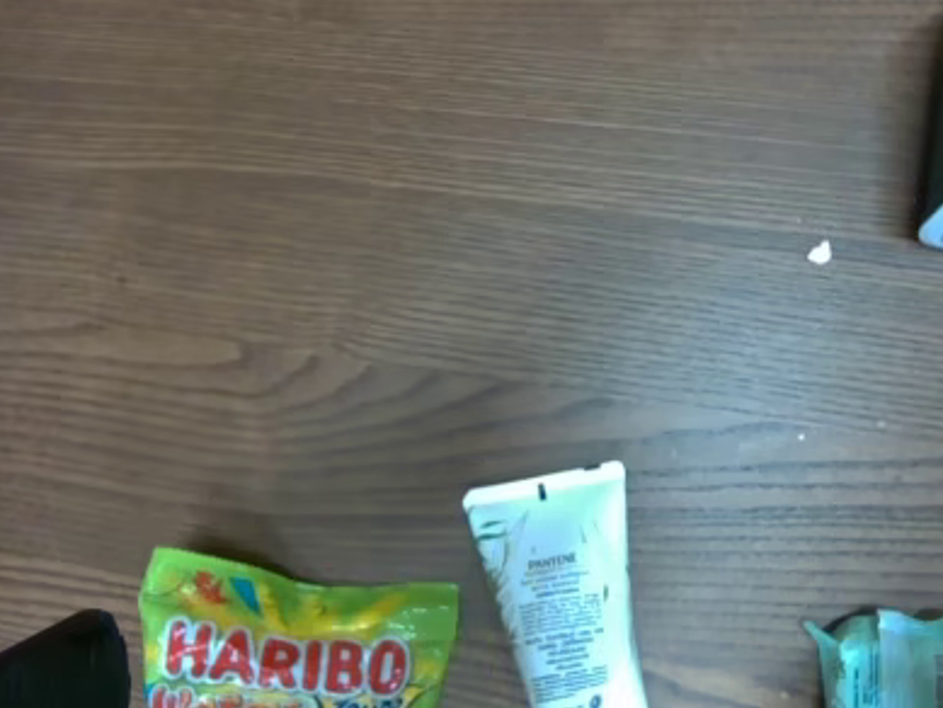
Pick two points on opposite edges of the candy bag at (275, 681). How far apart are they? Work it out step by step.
Actual span ≈ 12.9 cm
Edges: (146, 681), (442, 681)
Apparent span = 442 - 146 = 296 px
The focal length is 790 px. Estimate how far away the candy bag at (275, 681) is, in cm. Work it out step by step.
Depth = focal length × actual span / apparent span = 790 × 12.9 / 296 = 34.4 cm
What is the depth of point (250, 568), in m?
0.368
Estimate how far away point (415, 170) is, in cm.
39.9
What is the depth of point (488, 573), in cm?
38.0
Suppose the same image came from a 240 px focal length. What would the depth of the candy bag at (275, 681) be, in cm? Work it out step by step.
Depth = focal length × actual span / apparent span = 240 × 12.9 / 296 = 10.5 cm
